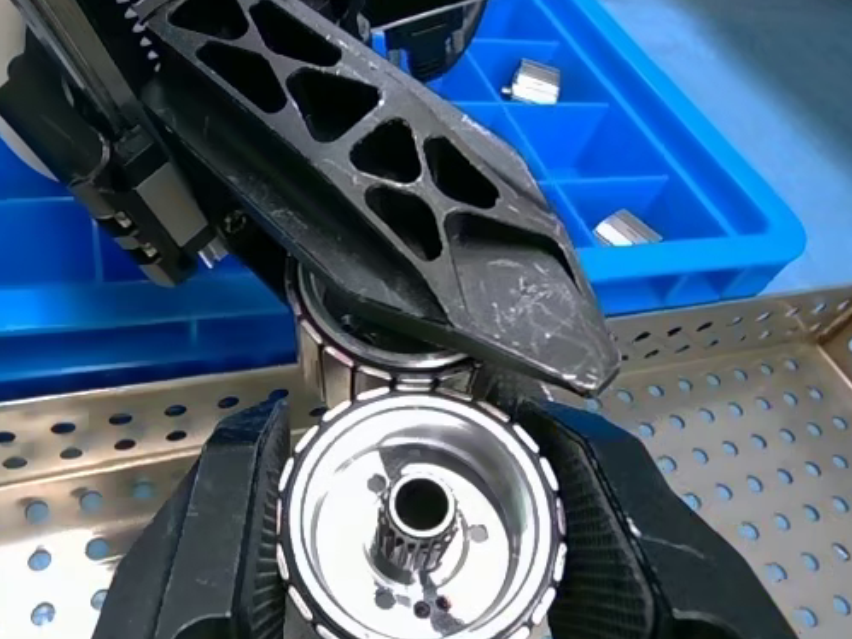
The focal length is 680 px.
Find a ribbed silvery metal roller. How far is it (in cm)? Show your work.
Pixel: (424, 549)
Edge pixels: (280, 533), (562, 533)
Span in pixels = 562 − 280 = 282 px
Actual span ≈ 3.2 cm
Distance from the camera = focal length × actual span / span in pixels = 680 × 3.2 / 282 = 7.7 cm
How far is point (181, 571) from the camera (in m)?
0.06
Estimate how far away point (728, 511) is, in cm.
21.8
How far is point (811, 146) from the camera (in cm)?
37.4
